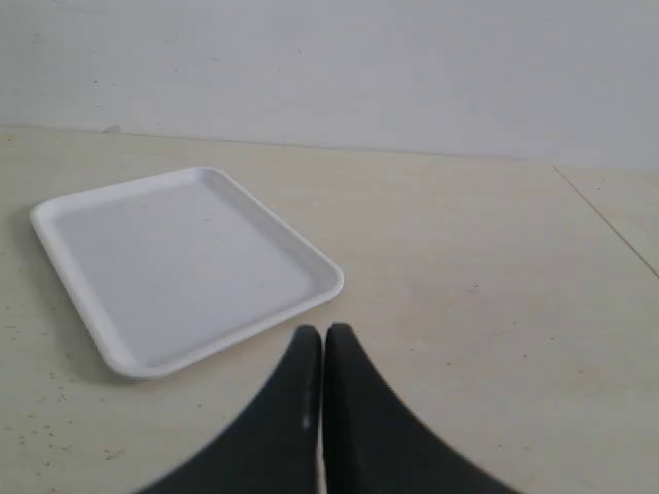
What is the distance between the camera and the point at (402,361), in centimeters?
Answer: It's about 37.4 cm away.
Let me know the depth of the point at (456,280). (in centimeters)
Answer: 46.4 cm from the camera.
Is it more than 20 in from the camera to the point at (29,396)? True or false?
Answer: false
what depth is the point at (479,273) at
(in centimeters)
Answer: 47.7 cm or so.
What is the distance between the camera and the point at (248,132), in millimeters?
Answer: I'd say 684 mm.
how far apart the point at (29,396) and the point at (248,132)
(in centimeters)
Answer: My estimate is 43.9 cm.
